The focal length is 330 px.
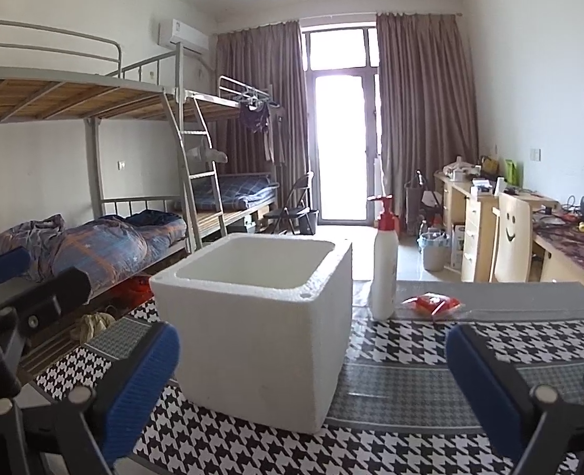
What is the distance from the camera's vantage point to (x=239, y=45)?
12.473ft

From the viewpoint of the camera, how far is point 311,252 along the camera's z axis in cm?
40.0

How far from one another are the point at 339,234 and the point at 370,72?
2.07 m

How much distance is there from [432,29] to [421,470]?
168.19 inches

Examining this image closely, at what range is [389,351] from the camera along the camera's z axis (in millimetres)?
416

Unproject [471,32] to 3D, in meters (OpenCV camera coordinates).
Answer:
(2.067, -2.407, 2.785)

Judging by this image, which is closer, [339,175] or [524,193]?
[524,193]

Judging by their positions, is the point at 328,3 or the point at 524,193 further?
the point at 328,3

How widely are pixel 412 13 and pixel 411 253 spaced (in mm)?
2944

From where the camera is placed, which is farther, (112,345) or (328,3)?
(328,3)

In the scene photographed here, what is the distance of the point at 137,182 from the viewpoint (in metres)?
2.92

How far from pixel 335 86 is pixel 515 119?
7.601 feet

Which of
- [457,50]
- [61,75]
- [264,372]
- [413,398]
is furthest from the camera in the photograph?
[457,50]

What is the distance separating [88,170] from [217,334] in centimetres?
271.5

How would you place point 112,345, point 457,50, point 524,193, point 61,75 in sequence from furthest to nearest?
point 457,50 > point 524,193 > point 61,75 > point 112,345

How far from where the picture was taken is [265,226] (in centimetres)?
380.3

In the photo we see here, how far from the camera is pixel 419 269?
2.62 meters

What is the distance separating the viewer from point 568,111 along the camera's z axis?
1243 mm

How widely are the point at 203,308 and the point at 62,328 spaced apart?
186.9 centimetres

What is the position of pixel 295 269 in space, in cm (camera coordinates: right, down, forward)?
(0.4, 4.1, 41.1)

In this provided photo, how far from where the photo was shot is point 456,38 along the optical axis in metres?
3.01

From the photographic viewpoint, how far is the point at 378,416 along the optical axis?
0.993ft

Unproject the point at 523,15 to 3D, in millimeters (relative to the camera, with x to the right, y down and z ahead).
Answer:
(1676, -1647, 1491)
